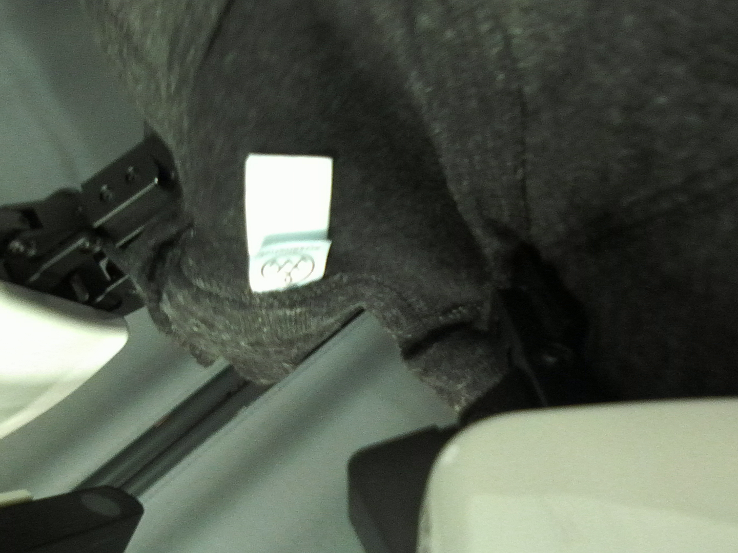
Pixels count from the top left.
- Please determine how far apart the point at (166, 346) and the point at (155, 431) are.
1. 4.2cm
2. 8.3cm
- 2
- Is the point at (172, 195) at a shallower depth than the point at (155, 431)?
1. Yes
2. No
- 1
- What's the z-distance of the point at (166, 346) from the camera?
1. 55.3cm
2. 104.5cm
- 1
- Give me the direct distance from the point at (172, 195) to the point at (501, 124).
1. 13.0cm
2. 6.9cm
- 1
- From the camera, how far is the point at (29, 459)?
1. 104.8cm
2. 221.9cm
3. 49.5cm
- 3
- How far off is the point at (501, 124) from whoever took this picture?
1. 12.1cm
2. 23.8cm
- 1
